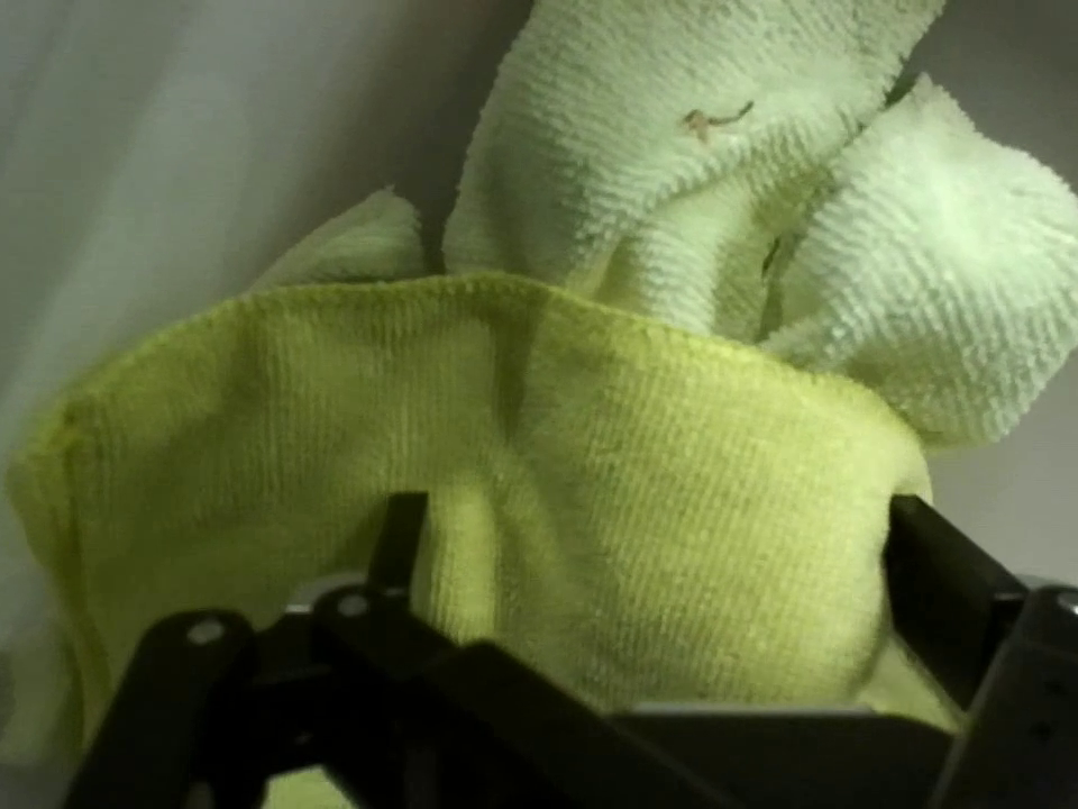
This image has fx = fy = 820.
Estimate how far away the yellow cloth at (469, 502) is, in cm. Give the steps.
Physical size ≈ 15.1 cm
Edges: (20, 510), (891, 496)
Apparent size = √((891 - 20)² + (510 - 496)²) = 871 px
Depth = focal length · physical size / apparent size = 820 · 15.1 / 871 = 14.2 cm
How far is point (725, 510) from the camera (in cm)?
12.9
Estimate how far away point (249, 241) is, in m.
0.169
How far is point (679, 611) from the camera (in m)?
0.128
